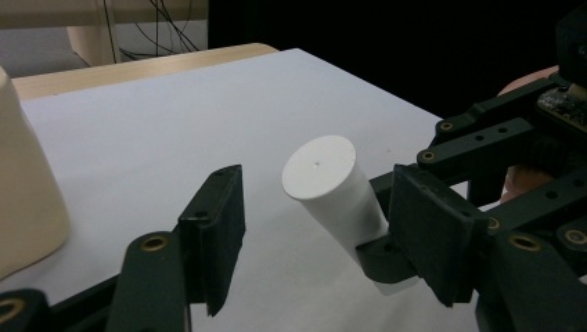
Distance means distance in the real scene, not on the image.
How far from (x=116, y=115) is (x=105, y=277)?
0.622ft

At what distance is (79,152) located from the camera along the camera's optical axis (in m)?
0.259

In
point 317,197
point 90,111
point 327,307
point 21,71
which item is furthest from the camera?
point 21,71

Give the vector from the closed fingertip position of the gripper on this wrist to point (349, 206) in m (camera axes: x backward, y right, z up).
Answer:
(0.007, 0.010, -0.007)

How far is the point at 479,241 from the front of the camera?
6.8 centimetres

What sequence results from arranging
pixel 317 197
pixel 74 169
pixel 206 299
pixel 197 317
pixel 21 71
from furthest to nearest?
pixel 21 71 → pixel 74 169 → pixel 197 317 → pixel 317 197 → pixel 206 299

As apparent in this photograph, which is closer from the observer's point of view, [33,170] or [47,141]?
[33,170]

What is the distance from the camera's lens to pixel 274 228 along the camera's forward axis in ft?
0.779

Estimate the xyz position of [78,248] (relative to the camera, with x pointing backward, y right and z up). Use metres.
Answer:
(-0.194, -0.140, -0.053)

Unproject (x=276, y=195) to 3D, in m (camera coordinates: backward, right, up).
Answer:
(-0.267, -0.015, -0.026)

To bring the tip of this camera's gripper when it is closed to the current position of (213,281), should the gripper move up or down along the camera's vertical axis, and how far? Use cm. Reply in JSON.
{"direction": "down", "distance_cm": 2.2}

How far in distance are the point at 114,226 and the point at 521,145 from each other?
0.810 feet

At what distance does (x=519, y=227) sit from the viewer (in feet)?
0.330

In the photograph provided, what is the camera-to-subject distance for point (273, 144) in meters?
0.325

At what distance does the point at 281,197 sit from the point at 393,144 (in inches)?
7.14

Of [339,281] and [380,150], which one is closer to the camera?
[339,281]

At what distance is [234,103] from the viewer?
37.9 cm

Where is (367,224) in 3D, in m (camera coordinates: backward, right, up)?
(-0.113, 0.028, -0.022)

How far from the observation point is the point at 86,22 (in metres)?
1.361

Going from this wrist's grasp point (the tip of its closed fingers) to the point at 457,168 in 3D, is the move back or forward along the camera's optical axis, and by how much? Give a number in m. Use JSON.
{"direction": "forward", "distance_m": 0.025}

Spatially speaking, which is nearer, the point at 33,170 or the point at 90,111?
the point at 33,170

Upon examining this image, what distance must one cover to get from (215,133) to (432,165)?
0.782ft

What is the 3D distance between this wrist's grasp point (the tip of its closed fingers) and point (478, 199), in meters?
0.102

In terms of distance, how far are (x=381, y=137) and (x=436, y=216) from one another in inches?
12.58

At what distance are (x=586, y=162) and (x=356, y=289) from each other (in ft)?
0.479

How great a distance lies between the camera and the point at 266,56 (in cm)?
52.3

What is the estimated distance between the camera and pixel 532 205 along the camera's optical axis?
10.5cm
